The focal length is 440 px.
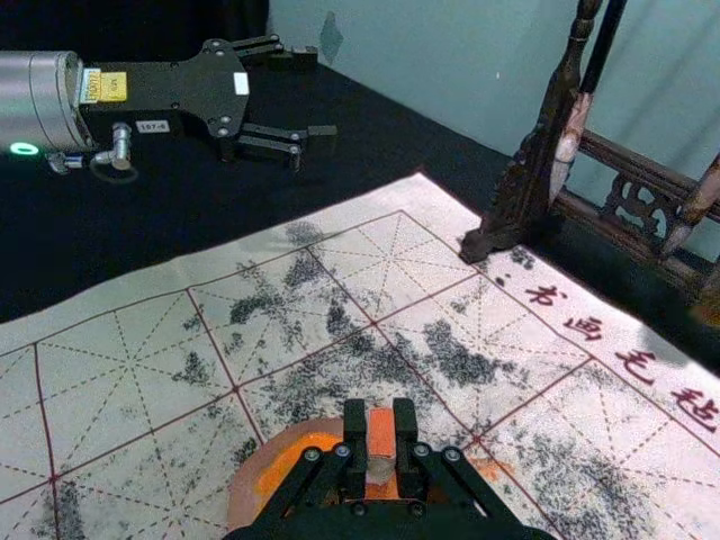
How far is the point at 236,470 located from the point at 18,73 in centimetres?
23.9

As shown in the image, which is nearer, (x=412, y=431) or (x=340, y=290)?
(x=412, y=431)

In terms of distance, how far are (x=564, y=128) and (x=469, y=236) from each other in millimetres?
98

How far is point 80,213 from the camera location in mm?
392

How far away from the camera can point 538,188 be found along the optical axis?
31.6cm

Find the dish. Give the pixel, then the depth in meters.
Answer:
(250, 483), 0.207 meters

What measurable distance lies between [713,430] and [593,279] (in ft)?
0.397

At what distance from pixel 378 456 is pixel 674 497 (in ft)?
0.543

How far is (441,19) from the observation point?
0.482 meters

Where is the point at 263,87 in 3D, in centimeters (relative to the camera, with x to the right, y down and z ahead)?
(-13.3, -26.1, 62.8)

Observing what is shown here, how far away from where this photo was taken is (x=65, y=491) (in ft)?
0.716

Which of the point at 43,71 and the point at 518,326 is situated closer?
the point at 43,71

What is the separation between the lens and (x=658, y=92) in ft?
1.105

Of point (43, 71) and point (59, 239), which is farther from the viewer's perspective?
point (59, 239)

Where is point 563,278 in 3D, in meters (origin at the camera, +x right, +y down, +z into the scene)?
(0.153, 0.006, 0.329)

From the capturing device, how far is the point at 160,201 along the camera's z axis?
407 mm

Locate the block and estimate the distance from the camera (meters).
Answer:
(381, 432), 0.154 meters

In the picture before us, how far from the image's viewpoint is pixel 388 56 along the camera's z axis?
0.575 metres

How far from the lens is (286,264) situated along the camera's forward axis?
34.6 centimetres
